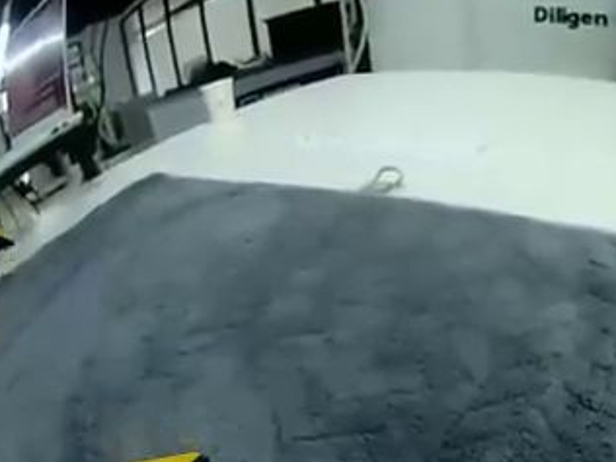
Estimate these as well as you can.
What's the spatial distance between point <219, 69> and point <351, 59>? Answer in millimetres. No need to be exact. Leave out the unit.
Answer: 920
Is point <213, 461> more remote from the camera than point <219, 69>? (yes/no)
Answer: No
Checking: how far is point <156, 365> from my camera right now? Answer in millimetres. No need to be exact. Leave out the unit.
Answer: 201
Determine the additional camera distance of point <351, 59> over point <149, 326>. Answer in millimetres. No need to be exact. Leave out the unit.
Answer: 2489
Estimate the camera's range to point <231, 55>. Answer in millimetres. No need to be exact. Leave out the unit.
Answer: 4789
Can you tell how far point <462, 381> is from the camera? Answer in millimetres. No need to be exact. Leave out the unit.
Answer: 141
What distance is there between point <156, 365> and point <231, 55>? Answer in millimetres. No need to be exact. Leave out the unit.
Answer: 5192
